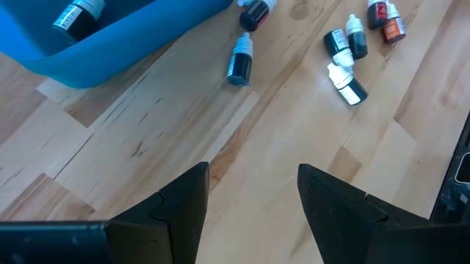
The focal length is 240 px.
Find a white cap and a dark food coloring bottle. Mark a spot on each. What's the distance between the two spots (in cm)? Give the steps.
White cap: at (244, 48), depth: about 20.4 cm
Dark food coloring bottle: at (239, 75), depth: about 19.8 cm
Offset across the image: about 2.6 cm
Depth offset = 20.4 - 19.8 = 0.6 cm
Total distance = sqrt(offset across the image^2 + depth offset^2) = sqrt(2.6^2 + 0.6^2) = 2.7 cm
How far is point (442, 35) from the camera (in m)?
0.314
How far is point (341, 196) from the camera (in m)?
0.074
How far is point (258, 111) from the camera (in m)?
0.217
